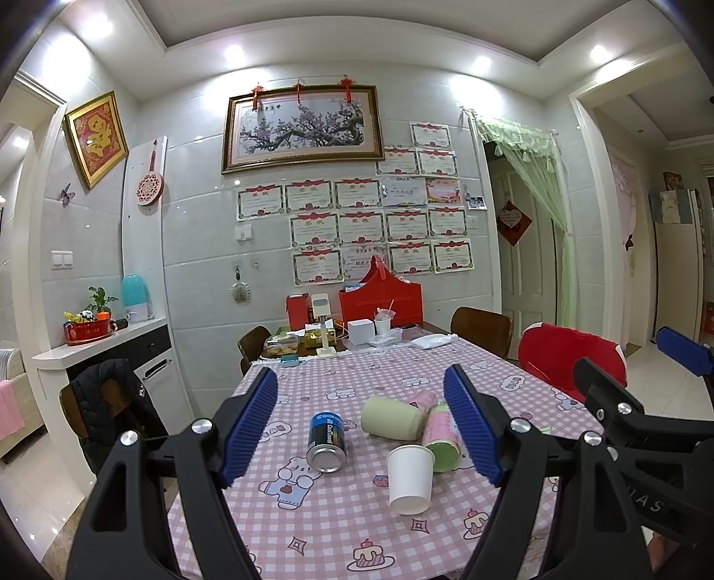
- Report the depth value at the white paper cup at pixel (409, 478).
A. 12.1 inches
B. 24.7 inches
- A
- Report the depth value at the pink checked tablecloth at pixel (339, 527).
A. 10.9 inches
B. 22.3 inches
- A
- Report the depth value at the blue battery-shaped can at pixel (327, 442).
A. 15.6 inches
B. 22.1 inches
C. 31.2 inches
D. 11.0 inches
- A
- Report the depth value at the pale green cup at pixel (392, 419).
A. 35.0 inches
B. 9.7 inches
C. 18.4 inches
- C
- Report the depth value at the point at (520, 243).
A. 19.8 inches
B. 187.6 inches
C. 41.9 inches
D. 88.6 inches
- D
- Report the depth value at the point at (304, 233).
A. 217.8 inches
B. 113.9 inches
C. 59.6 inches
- C
